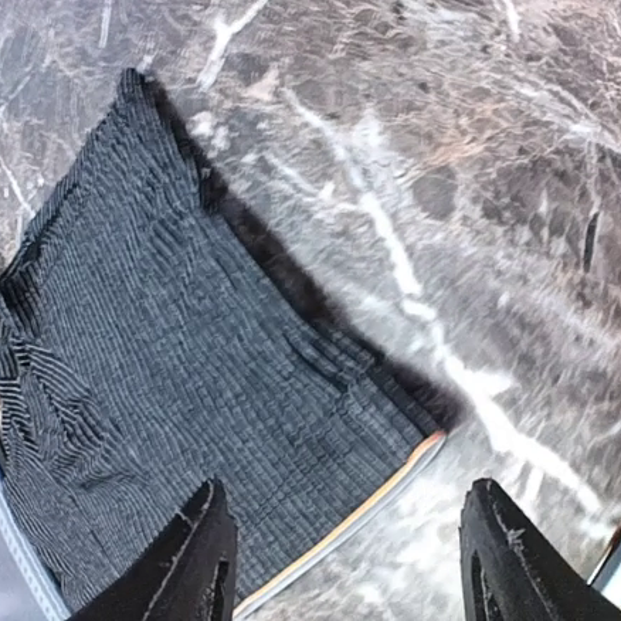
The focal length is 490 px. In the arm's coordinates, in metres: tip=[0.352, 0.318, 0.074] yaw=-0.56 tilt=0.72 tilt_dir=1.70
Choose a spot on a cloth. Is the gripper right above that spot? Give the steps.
Cloth: pixel (152, 365)
Spot straight below the gripper: (435, 461)
Error right in the picture ≈ -0.134 m
Error up in the picture ≈ 0.024 m
Picture right, in the arm's axes = (cos(yaw), sin(yaw)) = (cos(-0.56), sin(-0.56)) = (0.847, -0.531)
Picture up, in the arm's axes = (-sin(yaw), cos(yaw)) = (0.531, 0.847)
Move = error right × picture right + error up × picture up = -0.134 × (0.847, -0.531) + 0.024 × (0.531, 0.847) = (-0.101, 0.091) m
Target = tip + move = (0.352, 0.318) + (-0.101, 0.091) = (0.251, 0.409) m
Length of the move = √((-0.101)² + 0.091²) = 0.136 m
Lined up (within 0.02 m)? 0.136 ≥ 0.02, so no
